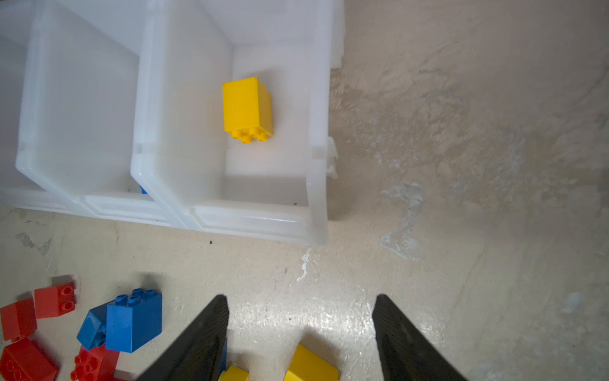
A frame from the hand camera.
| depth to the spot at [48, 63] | 17.5 centimetres. |
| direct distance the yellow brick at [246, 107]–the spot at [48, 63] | 16.7 centimetres. |
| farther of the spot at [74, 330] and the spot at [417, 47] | The spot at [74, 330]. |
